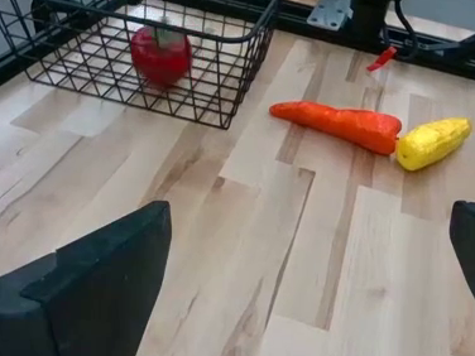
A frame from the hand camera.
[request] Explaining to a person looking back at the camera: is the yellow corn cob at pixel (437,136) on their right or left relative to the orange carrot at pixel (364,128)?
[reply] left
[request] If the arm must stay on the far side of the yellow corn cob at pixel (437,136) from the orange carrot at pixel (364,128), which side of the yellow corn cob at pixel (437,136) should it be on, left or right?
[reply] right
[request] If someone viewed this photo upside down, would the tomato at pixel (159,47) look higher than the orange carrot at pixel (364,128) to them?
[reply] no
